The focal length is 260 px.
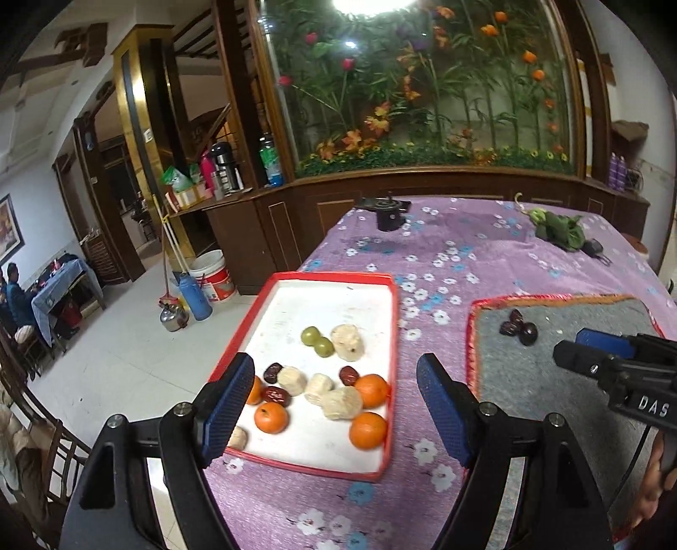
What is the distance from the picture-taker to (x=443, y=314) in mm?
343

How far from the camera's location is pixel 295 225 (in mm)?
1590

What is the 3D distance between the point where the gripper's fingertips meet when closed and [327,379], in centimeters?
14.1

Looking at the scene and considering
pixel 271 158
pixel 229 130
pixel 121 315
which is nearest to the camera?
pixel 271 158

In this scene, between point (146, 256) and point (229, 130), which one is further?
point (146, 256)

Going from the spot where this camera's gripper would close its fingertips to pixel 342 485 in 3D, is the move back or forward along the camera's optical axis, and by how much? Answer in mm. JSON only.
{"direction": "forward", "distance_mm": 53}

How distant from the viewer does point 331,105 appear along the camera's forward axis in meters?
1.193

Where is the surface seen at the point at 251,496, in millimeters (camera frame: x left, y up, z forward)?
(78, -196, 174)

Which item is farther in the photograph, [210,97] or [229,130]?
[210,97]

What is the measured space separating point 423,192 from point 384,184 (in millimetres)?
212

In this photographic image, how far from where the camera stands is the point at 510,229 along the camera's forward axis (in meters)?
0.507

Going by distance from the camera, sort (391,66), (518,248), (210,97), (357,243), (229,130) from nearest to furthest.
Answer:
(518,248)
(357,243)
(391,66)
(229,130)
(210,97)

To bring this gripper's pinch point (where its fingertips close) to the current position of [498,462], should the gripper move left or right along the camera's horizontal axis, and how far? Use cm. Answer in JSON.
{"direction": "right", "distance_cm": 4.3}

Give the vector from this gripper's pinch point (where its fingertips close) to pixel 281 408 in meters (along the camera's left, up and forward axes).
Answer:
(0.054, -0.087, 0.106)

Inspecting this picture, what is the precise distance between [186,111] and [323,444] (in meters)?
2.443

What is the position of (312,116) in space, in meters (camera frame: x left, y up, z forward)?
(0.128, 0.968, 1.255)

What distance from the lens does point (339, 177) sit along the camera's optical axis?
4.410ft

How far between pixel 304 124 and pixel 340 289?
130.2 cm

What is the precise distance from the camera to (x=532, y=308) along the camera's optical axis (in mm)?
294

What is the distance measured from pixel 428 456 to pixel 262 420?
0.162 meters

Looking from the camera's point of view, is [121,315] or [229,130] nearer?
[229,130]

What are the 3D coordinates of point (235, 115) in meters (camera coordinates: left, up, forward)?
(0.599, 1.027, 1.243)

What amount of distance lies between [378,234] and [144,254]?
4.455 metres

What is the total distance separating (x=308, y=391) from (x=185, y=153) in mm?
2205

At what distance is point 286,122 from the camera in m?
1.293

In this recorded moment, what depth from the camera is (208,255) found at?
1.886 meters

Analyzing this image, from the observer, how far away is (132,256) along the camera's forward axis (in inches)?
108.50
